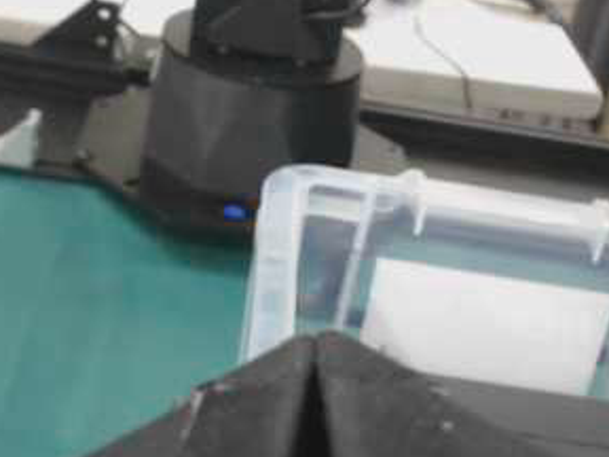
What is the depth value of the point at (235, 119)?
about 696 millimetres
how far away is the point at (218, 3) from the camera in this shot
about 710 millimetres
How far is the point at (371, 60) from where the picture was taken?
about 1008 millimetres
